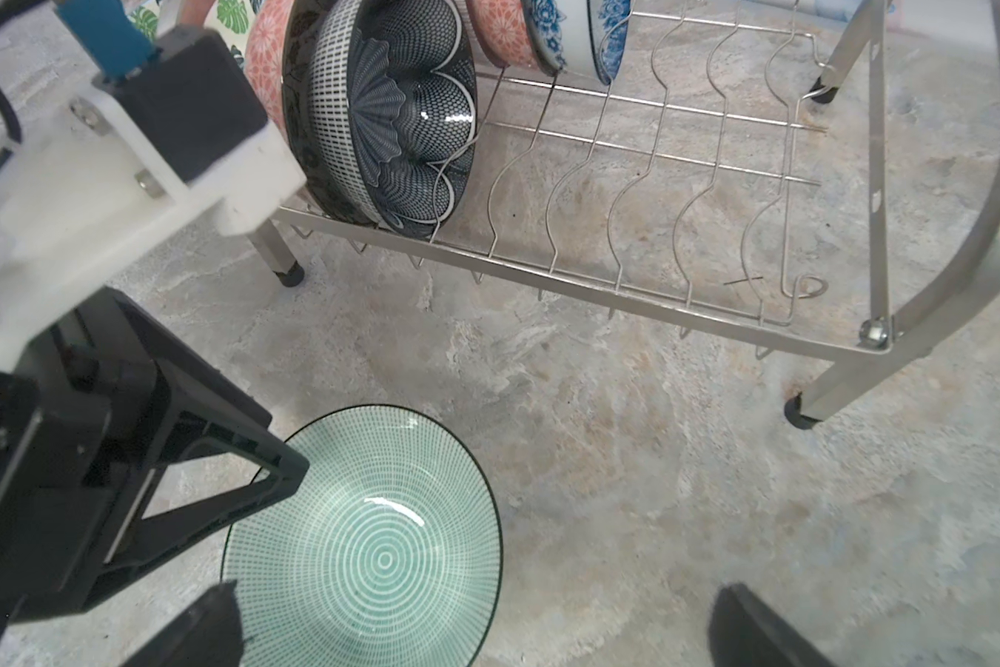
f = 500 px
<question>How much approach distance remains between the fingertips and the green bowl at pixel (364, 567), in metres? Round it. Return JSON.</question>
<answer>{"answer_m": 0.11}</answer>
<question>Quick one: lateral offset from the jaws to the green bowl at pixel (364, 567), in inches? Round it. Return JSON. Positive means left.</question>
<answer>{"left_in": 2}</answer>
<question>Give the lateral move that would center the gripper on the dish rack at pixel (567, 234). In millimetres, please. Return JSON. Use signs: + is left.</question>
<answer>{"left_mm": -62}</answer>
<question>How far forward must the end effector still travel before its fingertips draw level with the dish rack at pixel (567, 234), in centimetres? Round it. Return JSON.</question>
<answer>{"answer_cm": 25}</answer>
